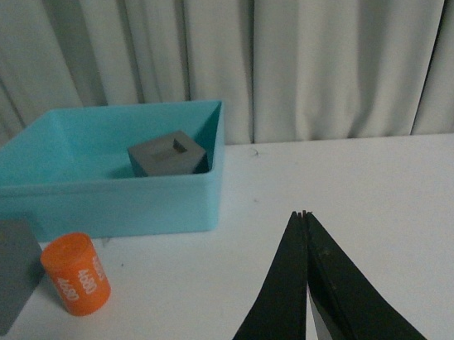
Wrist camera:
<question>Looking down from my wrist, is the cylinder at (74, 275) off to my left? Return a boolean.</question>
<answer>True</answer>
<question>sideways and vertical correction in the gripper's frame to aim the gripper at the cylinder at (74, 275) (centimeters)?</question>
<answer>Shift 19.7cm to the left and 20.8cm down.</answer>
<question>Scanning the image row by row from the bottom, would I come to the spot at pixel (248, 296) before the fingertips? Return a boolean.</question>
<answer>True.</answer>
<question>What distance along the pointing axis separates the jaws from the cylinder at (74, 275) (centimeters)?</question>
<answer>14.3cm ahead.</answer>
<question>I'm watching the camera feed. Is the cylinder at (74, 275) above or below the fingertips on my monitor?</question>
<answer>The cylinder at (74, 275) appears below the fingertips in the shot.</answer>
